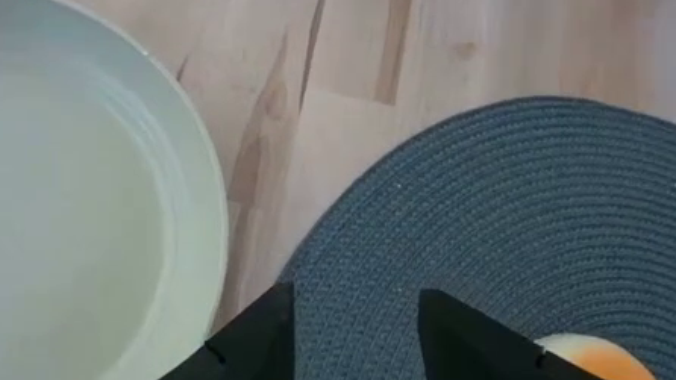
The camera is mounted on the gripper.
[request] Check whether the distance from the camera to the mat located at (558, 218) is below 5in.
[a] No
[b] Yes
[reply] a
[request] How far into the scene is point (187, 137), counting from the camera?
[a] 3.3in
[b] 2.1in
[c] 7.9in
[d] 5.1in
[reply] c
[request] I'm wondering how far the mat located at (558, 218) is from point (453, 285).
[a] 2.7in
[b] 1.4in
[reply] a
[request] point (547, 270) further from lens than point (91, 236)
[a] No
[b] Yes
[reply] b
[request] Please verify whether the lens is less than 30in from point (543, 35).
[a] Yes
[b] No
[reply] a
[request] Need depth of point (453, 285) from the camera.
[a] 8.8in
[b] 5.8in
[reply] a
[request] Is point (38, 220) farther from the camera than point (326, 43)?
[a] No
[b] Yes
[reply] a
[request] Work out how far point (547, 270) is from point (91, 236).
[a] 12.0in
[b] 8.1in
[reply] b
